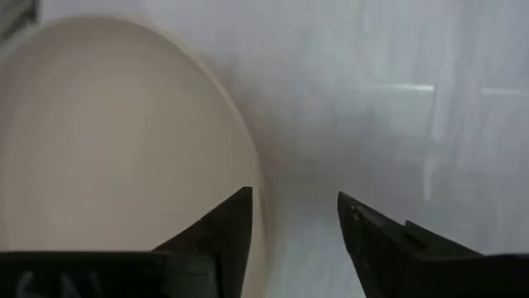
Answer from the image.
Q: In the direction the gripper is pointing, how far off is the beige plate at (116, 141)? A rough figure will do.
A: Approx. 8 cm
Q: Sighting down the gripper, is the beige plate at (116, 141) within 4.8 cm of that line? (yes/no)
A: No
